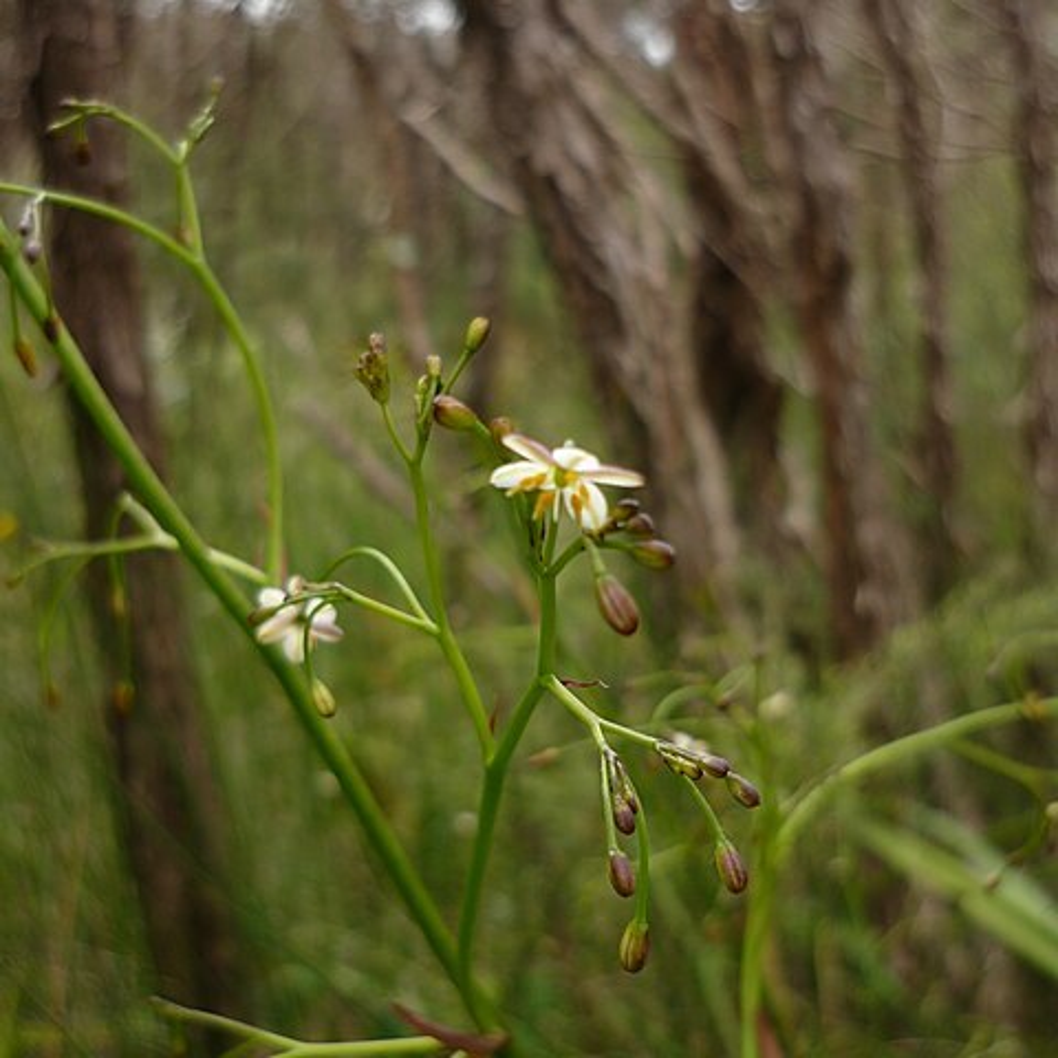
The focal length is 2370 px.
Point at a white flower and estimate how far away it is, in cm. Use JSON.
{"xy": [563, 479], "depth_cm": 29.5}
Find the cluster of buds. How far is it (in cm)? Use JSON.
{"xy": [737, 787], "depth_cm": 29.0}
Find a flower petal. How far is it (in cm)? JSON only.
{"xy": [613, 477], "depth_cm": 29.8}
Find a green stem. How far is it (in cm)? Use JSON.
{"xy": [503, 768], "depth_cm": 30.9}
